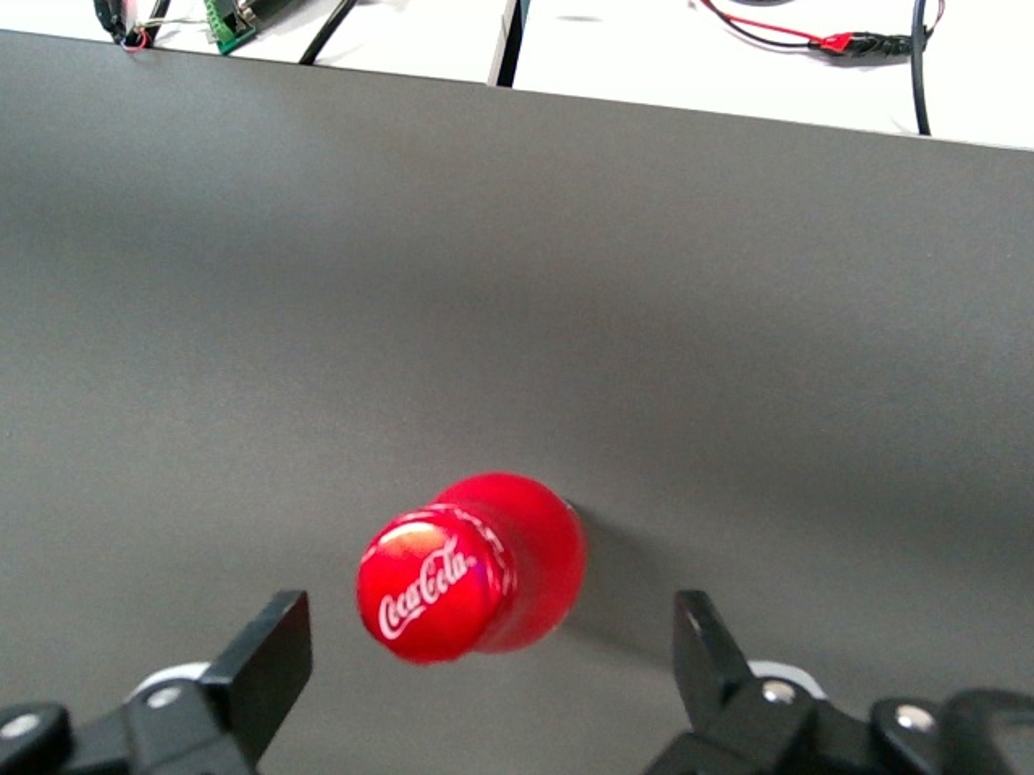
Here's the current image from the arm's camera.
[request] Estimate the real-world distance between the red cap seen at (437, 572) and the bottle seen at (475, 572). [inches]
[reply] About 0.3 in.
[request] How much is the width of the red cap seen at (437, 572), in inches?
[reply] About 1.0 in.
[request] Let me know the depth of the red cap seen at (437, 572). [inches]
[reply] About 4.3 in.
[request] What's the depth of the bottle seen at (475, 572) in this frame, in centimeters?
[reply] About 11.1 cm.
